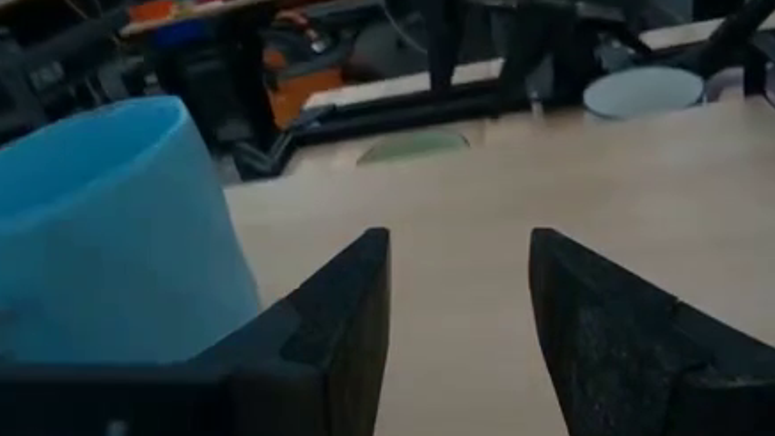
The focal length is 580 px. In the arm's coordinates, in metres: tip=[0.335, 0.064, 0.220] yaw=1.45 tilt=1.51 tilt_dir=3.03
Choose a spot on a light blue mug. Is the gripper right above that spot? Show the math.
Light blue mug: pixel (78, 252)
Where the gripper would land: below the image
Error right in the image ≈ -0.106 m
Error up in the image ≈ 0.040 m
Image right, in the arm's axes = (cos(yaw), sin(yaw)) = (cos(1.45), sin(1.45)) = (0.121, 0.993)
Image up, in the arm's axes = (-sin(yaw), cos(yaw)) = (-0.993, 0.121)
Move = error right × image right + error up × image up = -0.106 × (0.121, 0.993) + 0.040 × (-0.993, 0.121) = (-0.053, -0.100) m
New position = tip + move = (0.335, 0.064) + (-0.053, -0.100) = (0.282, -0.036) m
Distance to move = √((-0.053)² + (-0.100)²) = 0.113 m
Lined up (within 0.02 m)? 0.113 ≥ 0.02, so no
